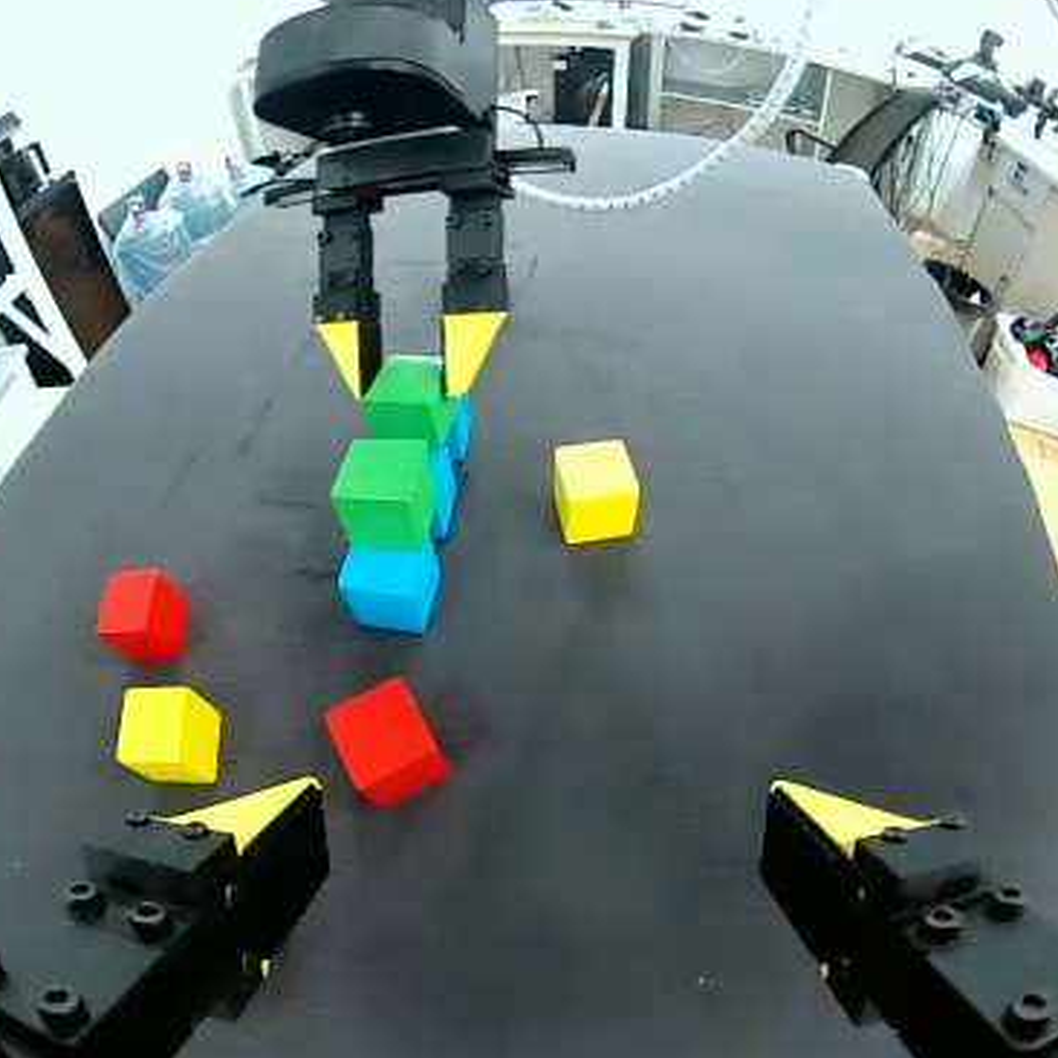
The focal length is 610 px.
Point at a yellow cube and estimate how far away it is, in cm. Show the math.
Location: (594, 481)
Edge pixels: (591, 442), (603, 540)
Size in pixels = sqrt((603 - 591)^2 + (540 - 442)^2) = 99 px
Physical size: about 4.2 cm
Distance = focal length * physical size / size in pixels = 610 * 4.2 / 99 = 25.9 cm
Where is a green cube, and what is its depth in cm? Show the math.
Location: (383, 489)
Edge pixels: (384, 440), (384, 547)
Size in pixels = 547 - 440 = 107 px
Physical size: about 4.0 cm
Distance = focal length * physical size / size in pixels = 610 * 4.0 / 107 = 22.8 cm
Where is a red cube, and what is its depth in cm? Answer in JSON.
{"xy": [388, 750], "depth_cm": 18.6}
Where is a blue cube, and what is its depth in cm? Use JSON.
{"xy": [388, 585], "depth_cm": 21.9}
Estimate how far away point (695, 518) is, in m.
0.273
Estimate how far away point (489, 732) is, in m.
0.220
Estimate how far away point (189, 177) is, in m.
1.578
